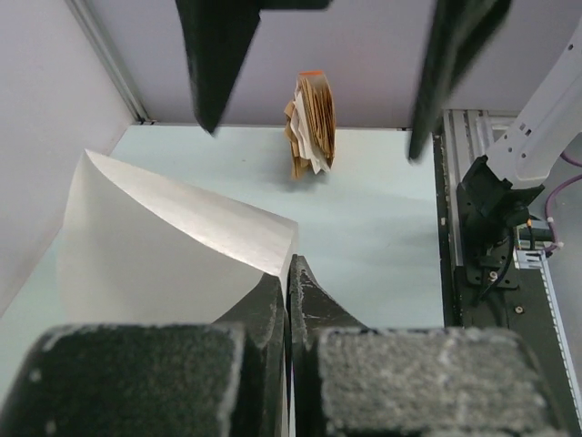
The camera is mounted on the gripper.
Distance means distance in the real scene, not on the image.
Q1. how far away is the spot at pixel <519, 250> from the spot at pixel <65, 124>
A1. 851 mm

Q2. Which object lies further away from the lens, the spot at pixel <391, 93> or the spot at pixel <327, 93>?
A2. the spot at pixel <391, 93>

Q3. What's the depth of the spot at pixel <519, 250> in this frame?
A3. 544 mm

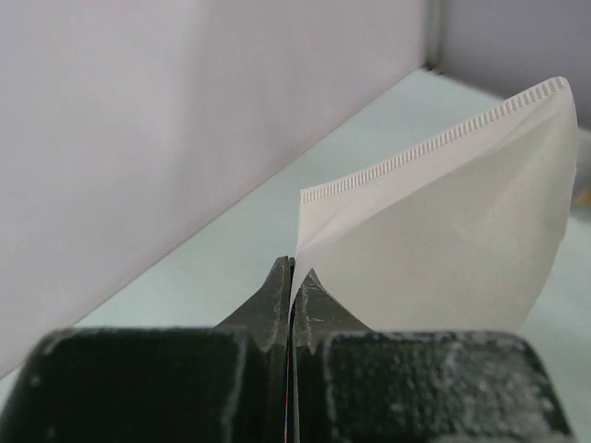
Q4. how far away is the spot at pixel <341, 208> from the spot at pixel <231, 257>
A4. 543 mm

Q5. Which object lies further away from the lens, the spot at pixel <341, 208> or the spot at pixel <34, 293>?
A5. the spot at pixel <34, 293>

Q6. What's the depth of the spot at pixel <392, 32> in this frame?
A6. 750 mm

